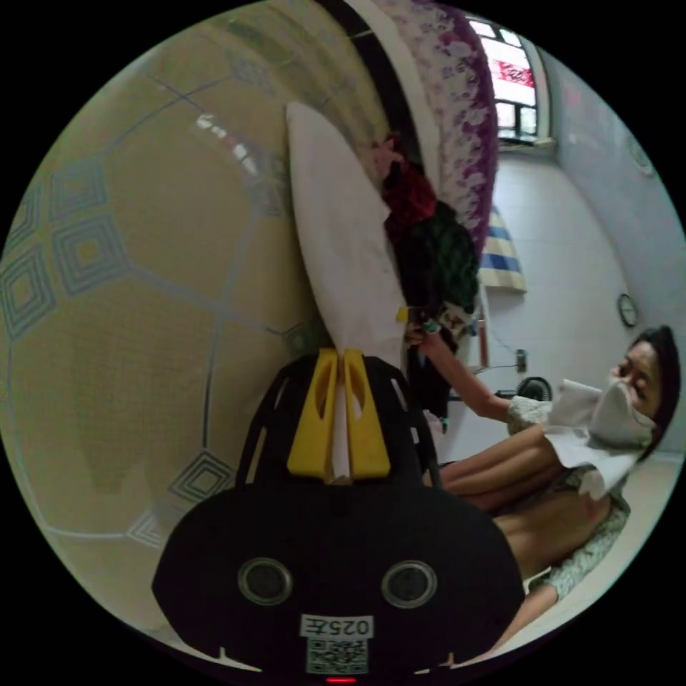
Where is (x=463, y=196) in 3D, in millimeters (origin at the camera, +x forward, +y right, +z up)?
(782, 637, 831)

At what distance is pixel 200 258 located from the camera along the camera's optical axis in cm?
8.9

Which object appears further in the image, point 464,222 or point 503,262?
point 503,262

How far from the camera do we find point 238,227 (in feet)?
0.354

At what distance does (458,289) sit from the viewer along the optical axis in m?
0.924

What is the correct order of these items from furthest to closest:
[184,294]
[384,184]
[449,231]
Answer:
[449,231] → [384,184] → [184,294]

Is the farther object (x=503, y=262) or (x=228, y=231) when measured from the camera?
(x=503, y=262)

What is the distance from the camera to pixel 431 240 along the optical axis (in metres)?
0.799

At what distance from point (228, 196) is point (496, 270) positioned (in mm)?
2302

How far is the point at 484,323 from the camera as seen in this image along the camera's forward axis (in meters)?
1.324

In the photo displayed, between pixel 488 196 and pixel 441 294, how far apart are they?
694mm

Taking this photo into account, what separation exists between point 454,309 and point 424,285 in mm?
273

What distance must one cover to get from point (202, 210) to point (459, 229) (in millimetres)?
1268

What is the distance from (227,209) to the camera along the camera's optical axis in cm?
9.7

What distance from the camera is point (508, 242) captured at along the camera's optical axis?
1.582 m

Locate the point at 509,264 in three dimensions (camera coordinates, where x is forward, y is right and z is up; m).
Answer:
(1.564, 1.719, 0.905)

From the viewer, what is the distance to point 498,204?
1649mm

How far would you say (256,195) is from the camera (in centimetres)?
11.3

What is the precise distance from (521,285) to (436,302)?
1560 millimetres

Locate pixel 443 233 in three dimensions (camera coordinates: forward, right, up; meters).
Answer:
(0.842, 0.493, 0.591)

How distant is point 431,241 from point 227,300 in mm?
961

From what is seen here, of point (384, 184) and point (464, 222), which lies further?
point (464, 222)

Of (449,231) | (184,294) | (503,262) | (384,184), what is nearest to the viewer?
(184,294)
